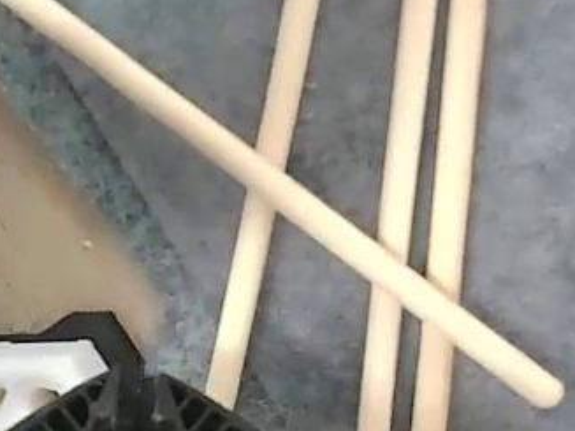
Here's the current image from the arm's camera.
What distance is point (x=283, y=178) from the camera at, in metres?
Roughly 0.139 m
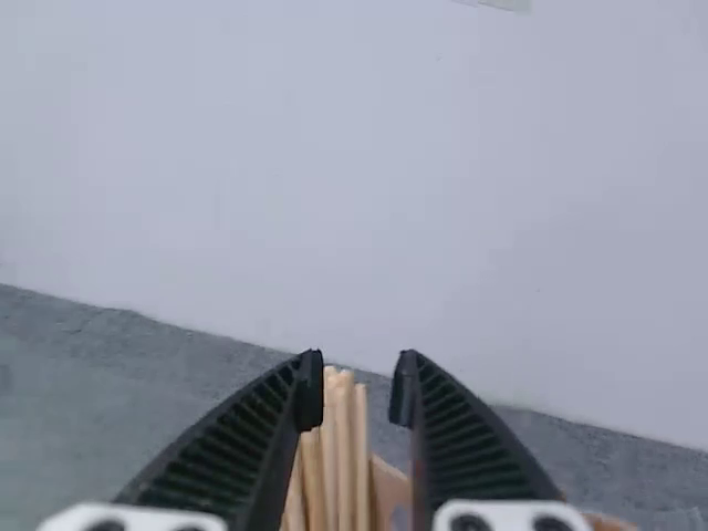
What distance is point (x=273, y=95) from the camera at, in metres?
Roughly 0.406 m
